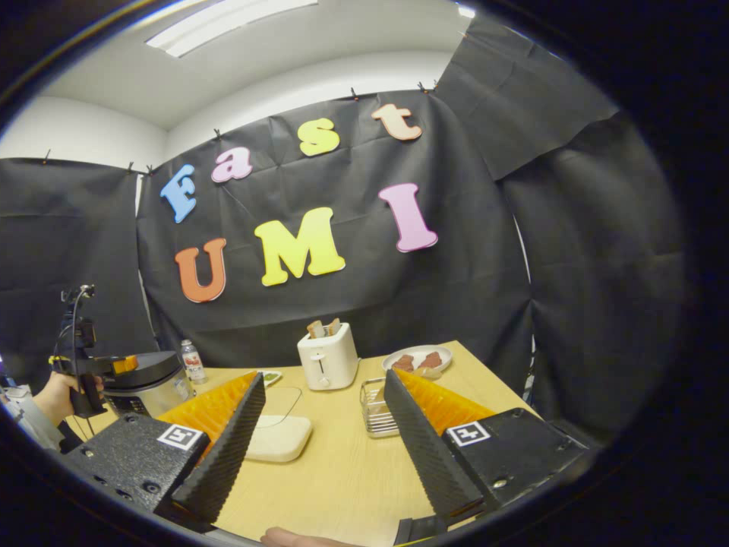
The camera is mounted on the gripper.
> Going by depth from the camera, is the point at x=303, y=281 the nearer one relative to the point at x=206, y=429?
no
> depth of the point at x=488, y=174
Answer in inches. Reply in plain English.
Roughly 36.6 in.
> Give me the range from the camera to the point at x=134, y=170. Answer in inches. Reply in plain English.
Estimated at 36.4 in.
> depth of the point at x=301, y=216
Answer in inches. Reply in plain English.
About 39.6 in from the camera.
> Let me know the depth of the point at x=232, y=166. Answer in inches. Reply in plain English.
Maybe 40.0 in.
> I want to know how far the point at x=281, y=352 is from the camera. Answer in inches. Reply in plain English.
Depth: 37.7 in.
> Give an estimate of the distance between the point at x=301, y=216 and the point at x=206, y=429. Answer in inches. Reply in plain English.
Around 40.3 in, point to point.
